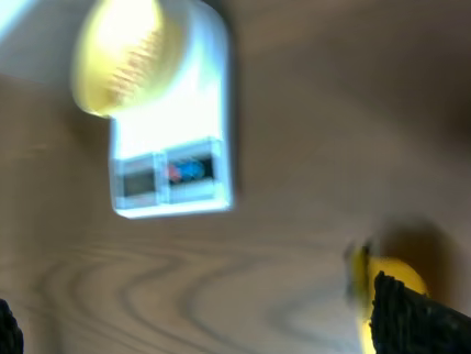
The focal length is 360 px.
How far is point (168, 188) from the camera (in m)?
0.350
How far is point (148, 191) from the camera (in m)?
0.369
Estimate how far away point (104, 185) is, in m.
0.457
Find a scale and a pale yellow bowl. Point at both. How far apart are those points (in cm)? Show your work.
Scale: at (170, 172), depth ≈ 34.7 cm
Pale yellow bowl: at (122, 22), depth ≈ 35.1 cm
Difference across the image ≈ 15.6 cm
Depth difference = 35.1 − 34.7 = 0.4 cm
Total distance = √(difference across the image² + depth difference²) = √(15.6² + 0.4²) = 15.6 cm
